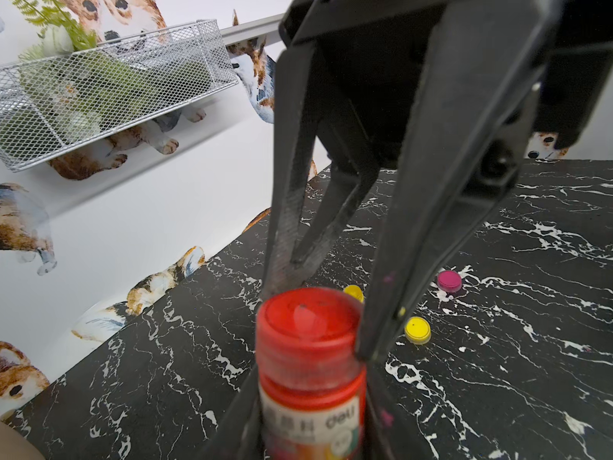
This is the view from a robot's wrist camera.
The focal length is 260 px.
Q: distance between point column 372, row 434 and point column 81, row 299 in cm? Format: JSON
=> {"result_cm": 68.8}
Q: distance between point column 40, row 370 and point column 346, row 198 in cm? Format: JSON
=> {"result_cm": 73.0}
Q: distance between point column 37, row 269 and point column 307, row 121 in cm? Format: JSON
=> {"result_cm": 66.2}
